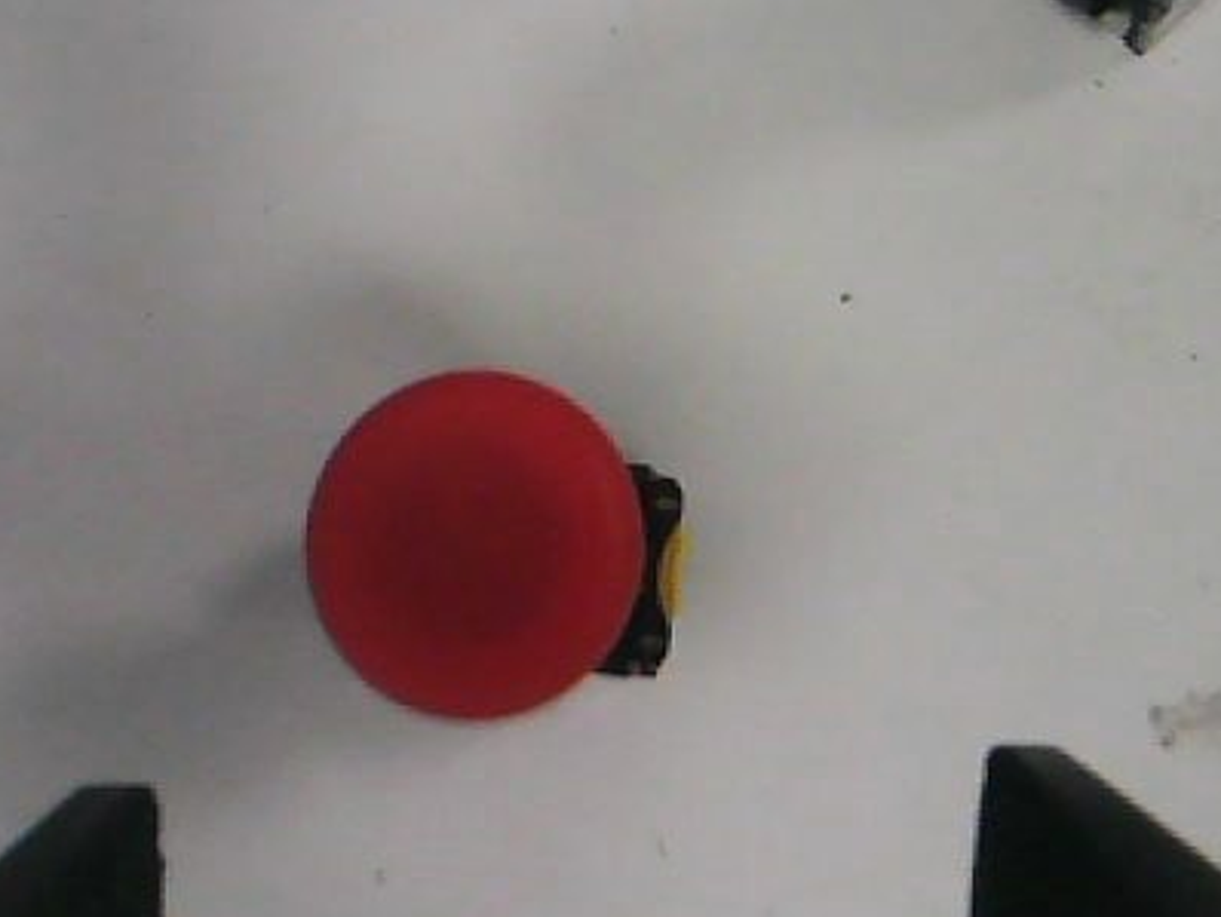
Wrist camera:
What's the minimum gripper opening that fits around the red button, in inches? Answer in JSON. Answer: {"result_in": 1.6}
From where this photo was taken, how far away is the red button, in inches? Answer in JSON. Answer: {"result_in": 6.9}
